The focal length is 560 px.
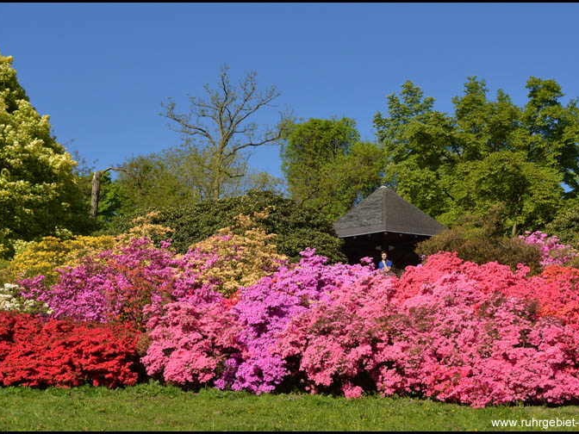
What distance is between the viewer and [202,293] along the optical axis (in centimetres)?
1025

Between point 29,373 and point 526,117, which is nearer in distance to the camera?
point 29,373

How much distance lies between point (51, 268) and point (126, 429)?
22.2ft

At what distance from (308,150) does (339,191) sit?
15.7 feet

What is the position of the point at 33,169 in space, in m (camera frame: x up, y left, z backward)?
(1.32, 7.07, -15.31)

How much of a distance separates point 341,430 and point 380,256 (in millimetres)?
14833

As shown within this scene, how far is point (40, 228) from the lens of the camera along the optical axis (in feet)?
50.6

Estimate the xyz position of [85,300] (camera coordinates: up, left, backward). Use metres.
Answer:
(-1.59, 3.90, -10.65)

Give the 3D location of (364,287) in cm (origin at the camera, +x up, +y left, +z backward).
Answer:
(-117, -124, -949)

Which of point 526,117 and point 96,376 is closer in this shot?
point 96,376

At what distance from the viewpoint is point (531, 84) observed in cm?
3044

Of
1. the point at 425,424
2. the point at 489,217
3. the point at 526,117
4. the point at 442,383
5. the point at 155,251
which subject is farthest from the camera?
the point at 526,117

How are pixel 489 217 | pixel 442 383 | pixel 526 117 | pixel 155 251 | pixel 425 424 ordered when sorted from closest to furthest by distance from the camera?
pixel 425 424 < pixel 442 383 < pixel 155 251 < pixel 489 217 < pixel 526 117

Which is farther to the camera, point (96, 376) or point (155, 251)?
point (155, 251)

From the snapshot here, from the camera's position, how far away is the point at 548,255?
1285cm

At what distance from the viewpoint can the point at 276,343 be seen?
8.86 m

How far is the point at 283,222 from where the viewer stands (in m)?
14.7

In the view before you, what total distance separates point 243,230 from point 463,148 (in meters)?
21.8

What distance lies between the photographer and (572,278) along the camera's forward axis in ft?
31.2

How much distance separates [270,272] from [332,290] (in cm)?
212

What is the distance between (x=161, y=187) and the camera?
29.4 metres

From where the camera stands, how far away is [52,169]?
15559 mm

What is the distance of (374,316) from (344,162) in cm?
2956
